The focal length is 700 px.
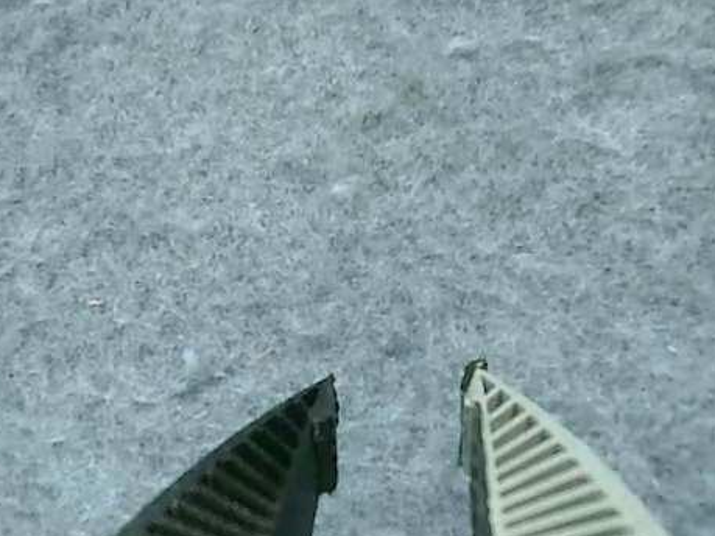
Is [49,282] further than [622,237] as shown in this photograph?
Yes

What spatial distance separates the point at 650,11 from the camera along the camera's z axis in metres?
0.140

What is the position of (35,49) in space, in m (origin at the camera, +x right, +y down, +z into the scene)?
(-0.077, -0.052, 0.172)

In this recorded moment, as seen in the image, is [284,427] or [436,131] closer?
[284,427]

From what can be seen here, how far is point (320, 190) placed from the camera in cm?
15.2

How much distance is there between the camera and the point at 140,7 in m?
0.167

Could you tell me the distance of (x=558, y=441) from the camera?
96 millimetres

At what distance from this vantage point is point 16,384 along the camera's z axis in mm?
165

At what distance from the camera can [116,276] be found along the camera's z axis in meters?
0.162

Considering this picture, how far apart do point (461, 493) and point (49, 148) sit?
0.401 ft

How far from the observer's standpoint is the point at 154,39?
0.165 metres

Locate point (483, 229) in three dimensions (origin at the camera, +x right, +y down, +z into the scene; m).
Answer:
(0.026, -0.008, 0.143)

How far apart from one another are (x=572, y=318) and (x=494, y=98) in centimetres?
4.7

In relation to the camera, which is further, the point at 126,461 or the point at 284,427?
the point at 126,461

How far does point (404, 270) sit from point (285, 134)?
40 millimetres

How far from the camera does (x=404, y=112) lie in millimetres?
150

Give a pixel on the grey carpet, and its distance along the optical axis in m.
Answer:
(268, 158), 0.156 m

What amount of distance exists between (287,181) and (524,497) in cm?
9.0
